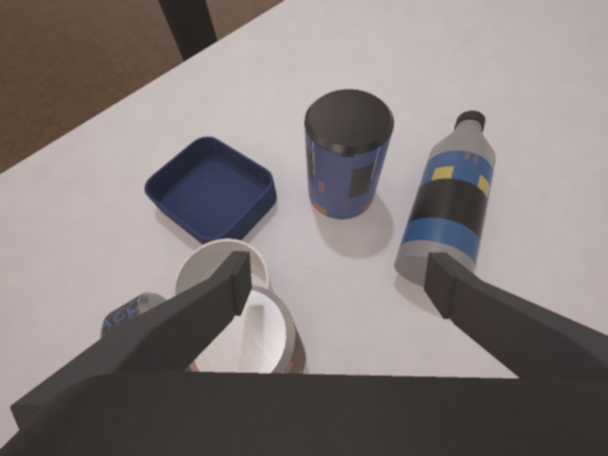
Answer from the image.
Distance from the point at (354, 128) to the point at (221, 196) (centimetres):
17.7
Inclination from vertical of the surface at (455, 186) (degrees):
80
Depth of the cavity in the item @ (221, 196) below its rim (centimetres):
3.0
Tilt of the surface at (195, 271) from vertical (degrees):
6
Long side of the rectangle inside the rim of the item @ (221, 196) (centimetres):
11.2
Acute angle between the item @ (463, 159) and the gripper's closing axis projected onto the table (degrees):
67
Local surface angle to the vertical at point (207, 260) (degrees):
7
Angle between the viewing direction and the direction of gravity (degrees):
28
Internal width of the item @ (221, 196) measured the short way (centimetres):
9.5
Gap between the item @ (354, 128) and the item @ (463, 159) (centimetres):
3.9
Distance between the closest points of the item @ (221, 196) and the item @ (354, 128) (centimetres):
3.6
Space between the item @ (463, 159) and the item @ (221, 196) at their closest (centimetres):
13.9
